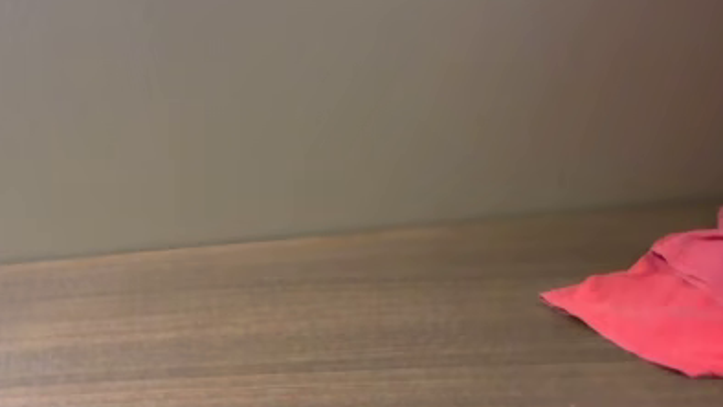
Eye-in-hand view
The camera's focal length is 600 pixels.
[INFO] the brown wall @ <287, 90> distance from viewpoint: 0.566 m
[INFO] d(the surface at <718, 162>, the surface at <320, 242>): 0.394 m
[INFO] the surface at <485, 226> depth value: 0.622 m
